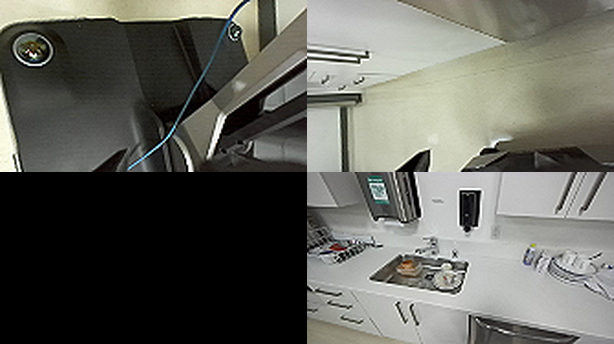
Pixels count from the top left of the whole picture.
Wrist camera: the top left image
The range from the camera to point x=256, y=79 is 0.210 m.
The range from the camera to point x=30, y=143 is 0.257 m.
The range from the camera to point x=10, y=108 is 0.251 m.
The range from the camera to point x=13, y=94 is 0.255 m.
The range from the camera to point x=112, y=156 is 0.111 m.
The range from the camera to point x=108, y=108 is 0.311 m.
